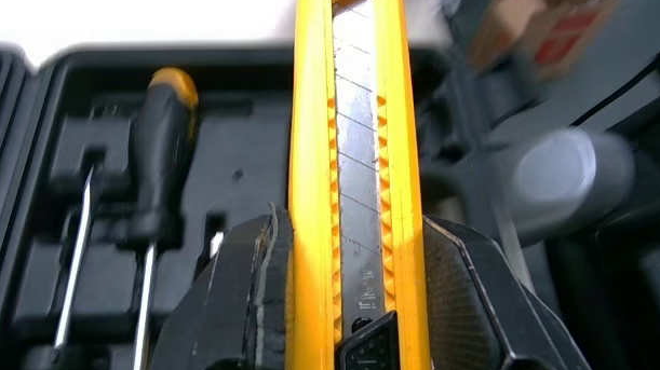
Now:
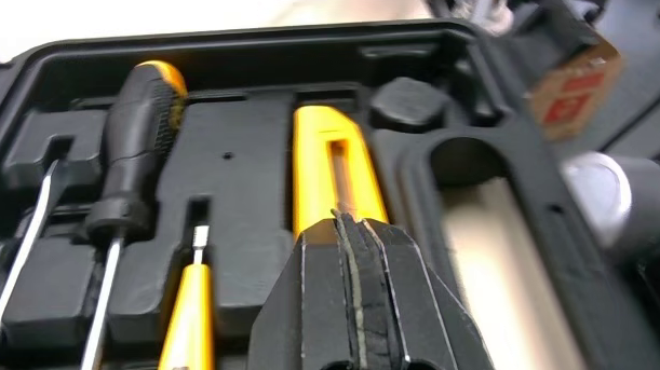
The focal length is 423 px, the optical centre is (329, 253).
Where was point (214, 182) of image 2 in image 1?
[228, 198]
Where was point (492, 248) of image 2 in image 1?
hidden
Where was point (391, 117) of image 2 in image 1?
hidden
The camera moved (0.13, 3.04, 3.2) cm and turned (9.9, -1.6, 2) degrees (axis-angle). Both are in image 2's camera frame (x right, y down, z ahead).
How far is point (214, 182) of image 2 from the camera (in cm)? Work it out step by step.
Match in image 1: (228, 198)
Lens distortion: small
Corrected for the turn = (228, 198) rotated by (-9.9, 1.6, -2) degrees = (241, 275)
Parallax in y = 275 - 182 = 93 px
Pixels from centre = 275 - 253 = 22 px
Depth = (focal length * move down - pixels from centre * move ahead) / parallax = (423 * 3.04 - 22 * 3.2) / 93 = (1285.92 - 70.4) / 93 = 1215.52 / 93 = 13.1 cm
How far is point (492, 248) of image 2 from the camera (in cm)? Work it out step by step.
Match in image 1: hidden, so can't triangulate
Depth ~ 14.8 cm
